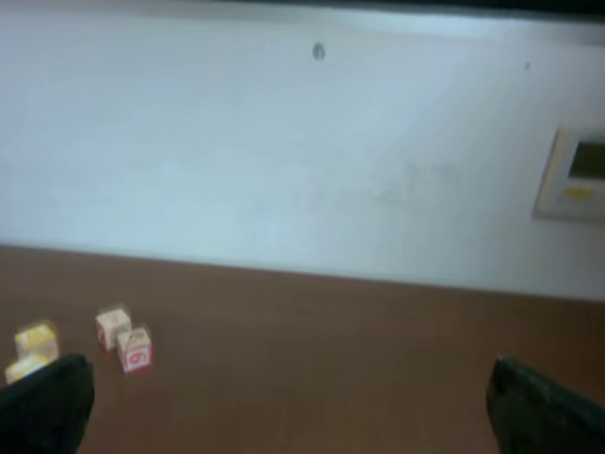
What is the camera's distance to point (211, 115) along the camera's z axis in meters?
0.600

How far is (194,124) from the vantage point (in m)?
0.606

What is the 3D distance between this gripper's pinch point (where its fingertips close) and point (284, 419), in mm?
338

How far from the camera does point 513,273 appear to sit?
0.673 m

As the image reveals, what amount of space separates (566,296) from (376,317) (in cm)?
34.9

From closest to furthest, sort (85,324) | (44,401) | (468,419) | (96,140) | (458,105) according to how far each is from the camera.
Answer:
(44,401), (468,419), (85,324), (458,105), (96,140)

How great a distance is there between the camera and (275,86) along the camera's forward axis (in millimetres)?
581

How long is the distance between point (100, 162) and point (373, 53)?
1.457ft

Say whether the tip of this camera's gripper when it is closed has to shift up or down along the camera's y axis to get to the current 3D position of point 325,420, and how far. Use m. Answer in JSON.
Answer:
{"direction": "down", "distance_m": 0.155}

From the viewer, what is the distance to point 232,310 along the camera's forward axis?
0.562m

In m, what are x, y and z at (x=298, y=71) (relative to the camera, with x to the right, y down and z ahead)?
(-0.007, -0.219, 0.573)

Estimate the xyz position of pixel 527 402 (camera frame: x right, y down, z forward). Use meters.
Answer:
(0.044, 0.035, 0.081)

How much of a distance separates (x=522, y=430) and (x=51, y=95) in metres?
0.708

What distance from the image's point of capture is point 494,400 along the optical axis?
0.307ft

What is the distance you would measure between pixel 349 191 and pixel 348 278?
0.489 ft

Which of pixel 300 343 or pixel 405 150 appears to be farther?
pixel 405 150

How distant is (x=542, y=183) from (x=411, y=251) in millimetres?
213

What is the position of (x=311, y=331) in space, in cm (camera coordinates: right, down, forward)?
(1.2, 13.5, 53.5)

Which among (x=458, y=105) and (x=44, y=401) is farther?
(x=458, y=105)

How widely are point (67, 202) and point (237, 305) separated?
344 millimetres

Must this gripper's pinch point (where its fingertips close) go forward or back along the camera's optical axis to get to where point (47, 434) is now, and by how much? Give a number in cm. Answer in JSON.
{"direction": "back", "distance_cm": 1.8}

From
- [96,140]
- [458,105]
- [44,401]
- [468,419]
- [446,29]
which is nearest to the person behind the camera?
[44,401]

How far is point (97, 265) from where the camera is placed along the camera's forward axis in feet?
2.119

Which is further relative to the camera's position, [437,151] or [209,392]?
[437,151]

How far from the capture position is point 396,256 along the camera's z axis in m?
0.672

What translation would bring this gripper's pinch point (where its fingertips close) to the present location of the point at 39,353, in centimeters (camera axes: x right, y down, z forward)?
(-27.5, 10.0, 32.7)

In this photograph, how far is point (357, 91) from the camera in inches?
22.82
